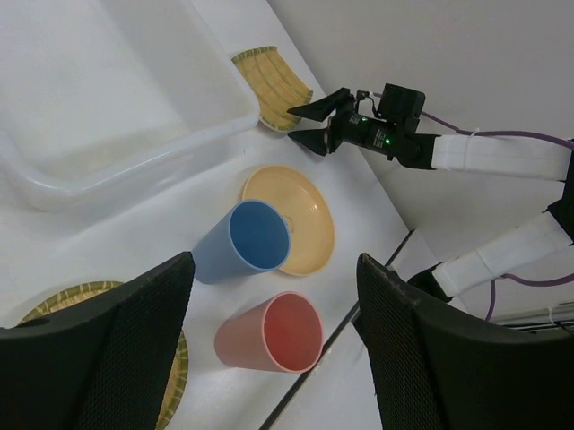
Query: If the gripper is at the image centre, which way, right or left, must it move in the image to reach the plastic bin at (118, 85)?
Result: left
Query: If pixels are streamed from the bottom row upward, does the blue cup at (247, 244) arrive after the red cup at (278, 336)?
Result: yes
